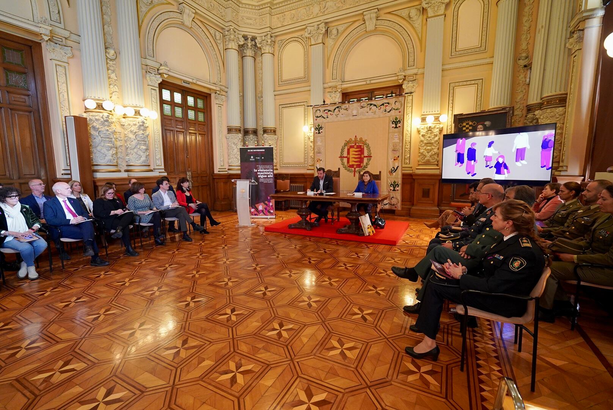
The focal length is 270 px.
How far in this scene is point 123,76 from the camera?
224 inches

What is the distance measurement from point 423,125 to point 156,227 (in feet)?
21.3

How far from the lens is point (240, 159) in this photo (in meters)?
7.04

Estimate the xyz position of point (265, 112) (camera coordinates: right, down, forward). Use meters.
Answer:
(-1.34, -3.00, 8.95)

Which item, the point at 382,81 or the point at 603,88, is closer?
the point at 603,88

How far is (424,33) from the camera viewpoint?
695cm

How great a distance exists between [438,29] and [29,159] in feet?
29.5

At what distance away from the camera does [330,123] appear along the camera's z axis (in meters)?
7.47

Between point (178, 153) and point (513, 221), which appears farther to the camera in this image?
point (178, 153)

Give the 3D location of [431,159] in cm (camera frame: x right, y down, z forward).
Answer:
(319, -115, 697)

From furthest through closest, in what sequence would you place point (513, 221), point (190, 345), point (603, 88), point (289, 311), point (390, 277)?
point (603, 88), point (390, 277), point (289, 311), point (190, 345), point (513, 221)

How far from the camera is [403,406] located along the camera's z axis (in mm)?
1537

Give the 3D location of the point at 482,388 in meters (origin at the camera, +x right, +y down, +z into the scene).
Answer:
(1.06, 1.10, 1.64)

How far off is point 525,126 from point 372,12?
4902 millimetres

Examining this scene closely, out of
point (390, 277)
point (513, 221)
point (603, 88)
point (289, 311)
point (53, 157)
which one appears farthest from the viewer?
point (53, 157)

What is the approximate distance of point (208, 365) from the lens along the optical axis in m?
1.87

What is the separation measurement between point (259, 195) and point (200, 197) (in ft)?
7.03

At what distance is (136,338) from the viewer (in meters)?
2.18

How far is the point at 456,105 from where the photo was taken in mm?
6758

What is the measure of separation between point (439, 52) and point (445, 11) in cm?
96

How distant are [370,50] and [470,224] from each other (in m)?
6.34

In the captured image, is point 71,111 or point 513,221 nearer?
point 513,221

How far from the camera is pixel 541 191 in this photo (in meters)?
5.55
